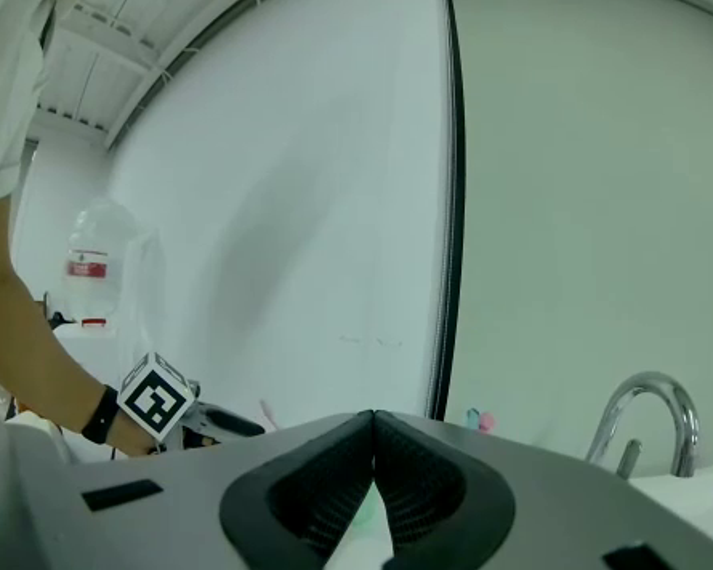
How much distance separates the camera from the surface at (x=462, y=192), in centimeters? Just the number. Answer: 50.4
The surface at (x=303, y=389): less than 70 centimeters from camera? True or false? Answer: true
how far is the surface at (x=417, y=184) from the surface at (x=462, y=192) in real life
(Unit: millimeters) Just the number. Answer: 187
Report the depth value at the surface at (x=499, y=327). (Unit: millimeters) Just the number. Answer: 444
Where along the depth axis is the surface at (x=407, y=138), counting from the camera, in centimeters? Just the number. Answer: 40.0
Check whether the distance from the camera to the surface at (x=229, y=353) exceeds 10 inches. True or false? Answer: true
